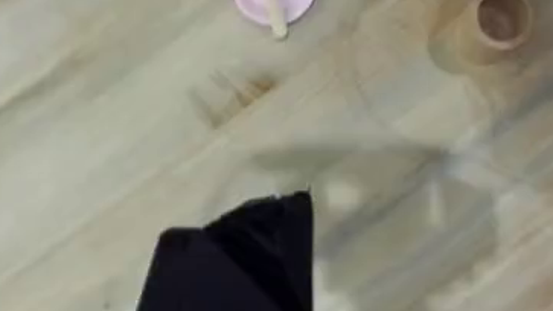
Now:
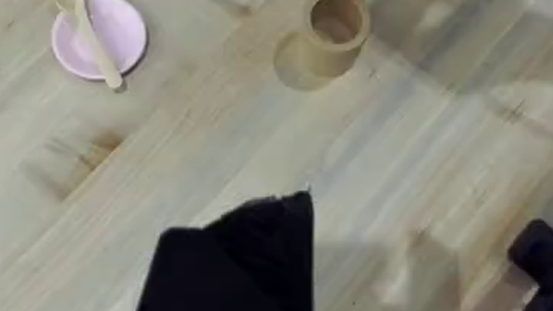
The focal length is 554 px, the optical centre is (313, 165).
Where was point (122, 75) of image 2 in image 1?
[288, 25]
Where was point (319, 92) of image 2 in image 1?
[465, 76]
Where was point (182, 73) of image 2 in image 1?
[340, 33]
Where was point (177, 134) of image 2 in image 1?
[325, 90]
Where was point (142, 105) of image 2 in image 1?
[299, 56]
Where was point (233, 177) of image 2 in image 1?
[367, 141]
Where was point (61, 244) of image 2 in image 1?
[209, 166]
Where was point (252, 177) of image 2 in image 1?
[383, 144]
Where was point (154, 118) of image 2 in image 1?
[308, 70]
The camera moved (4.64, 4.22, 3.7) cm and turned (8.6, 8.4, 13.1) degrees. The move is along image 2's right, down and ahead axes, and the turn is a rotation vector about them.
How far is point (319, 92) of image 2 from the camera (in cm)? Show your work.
In image 1: (465, 76)
Lens distortion: small
With the camera's turn undone = (465, 76) rotated by (-8.6, -8.4, -13.1) degrees = (366, 139)
Disparity in x = 366 − 319 = 47 px
Pixels from centre = 366 − 313 = 53 px
Depth = (focal length × move right − pixels from centre × move ahead) / disparity = (554 × 4.64 − 53 × 3.7) / 47 = (2570.56 − 196.1) / 47 = 2374.46 / 47 = 50.5 cm
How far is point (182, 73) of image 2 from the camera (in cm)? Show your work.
In image 1: (340, 33)
Lens distortion: small
With the camera's turn undone = (340, 33) rotated by (-8.6, -8.4, -13.1) degrees = (239, 124)
Disparity in x = 239 − 182 = 57 px
Pixels from centre = 239 − 313 = -74 px
Depth = (focal length × move right − pixels from centre × move ahead) / disparity = (554 × 4.64 − (-74) × 3.7) / 57 = (2570.56 − (-273.8)) / 57 = 2844.36 / 57 = 49.9 cm
